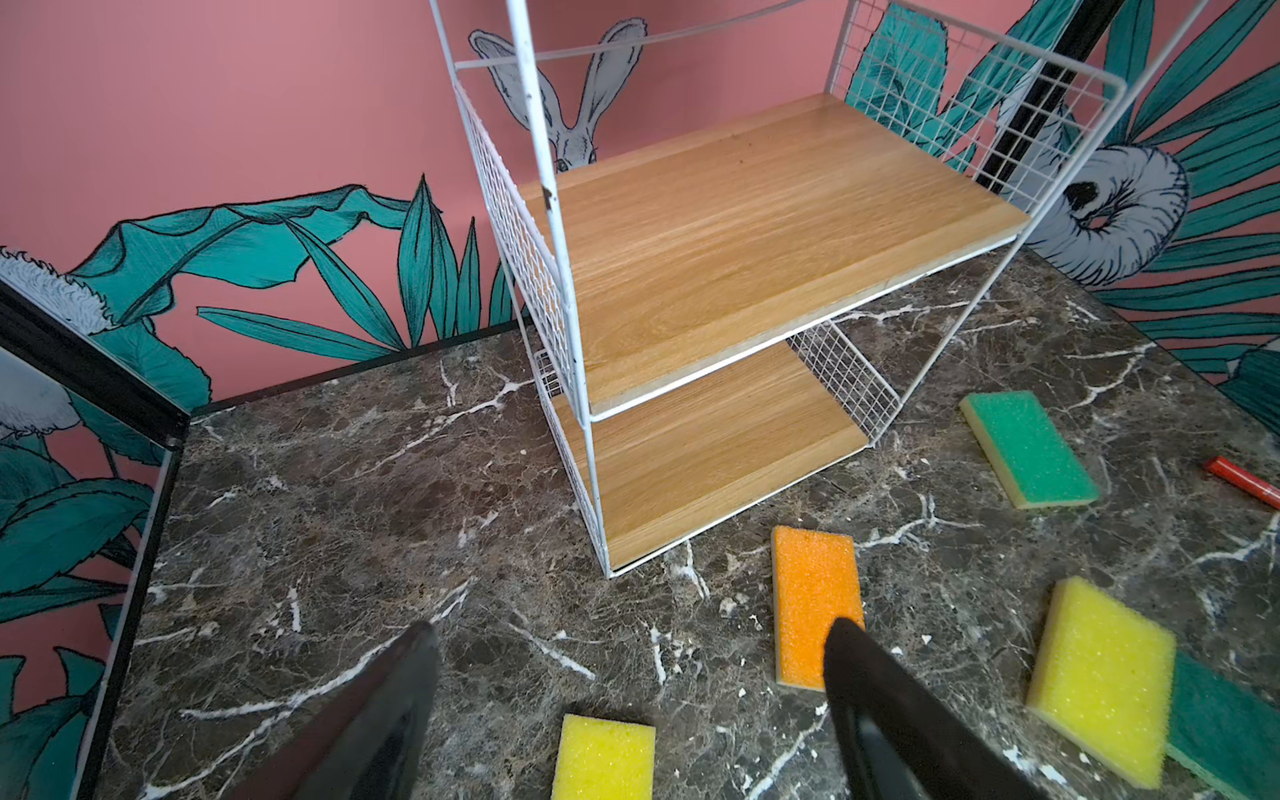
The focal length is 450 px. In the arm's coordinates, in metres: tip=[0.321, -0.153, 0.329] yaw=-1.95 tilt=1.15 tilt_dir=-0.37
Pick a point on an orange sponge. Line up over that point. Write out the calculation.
Orange sponge: pixel (815, 568)
Spot straight below the gripper: (631, 738)
Error right in the picture ≈ 0.161 m
Error up in the picture ≈ 0.109 m
Picture right, in the arm's axes = (cos(yaw), sin(yaw)) = (cos(-1.95), sin(-1.95)) = (-0.370, -0.929)
Picture up, in the arm's axes = (-sin(yaw), cos(yaw)) = (0.929, -0.370)
Move = error right × picture right + error up × picture up = 0.161 × (-0.370, -0.929) + 0.109 × (0.929, -0.370) = (0.042, -0.190) m
Target = tip + move = (0.321, -0.153) + (0.042, -0.190) = (0.363, -0.343) m
Length of the move = √(0.042² + (-0.190)²) = 0.195 m
Lined up before moving (within 0.02 m)? 0.195 ≥ 0.02, so no
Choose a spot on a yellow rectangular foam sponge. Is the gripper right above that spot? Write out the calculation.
Yellow rectangular foam sponge: pixel (607, 751)
Spot straight below the gripper: (631, 738)
Error right in the picture ≈ -0.018 m
Error up in the picture ≈ -0.007 m
Picture right, in the arm's axes = (cos(yaw), sin(yaw)) = (cos(-1.95), sin(-1.95)) = (-0.370, -0.929)
Picture up, in the arm's axes = (-sin(yaw), cos(yaw)) = (0.929, -0.370)
Move = error right × picture right + error up × picture up = -0.018 × (-0.370, -0.929) + (-0.007) × (0.929, -0.370) = (0.000, 0.019) m
Target = tip + move = (0.321, -0.153) + (0.000, 0.019) = (0.321, -0.134) m
Length of the move = √(0.000² + 0.019²) = 0.019 m
Lined up (within 0.02 m)? 0.019 < 0.02, so yes
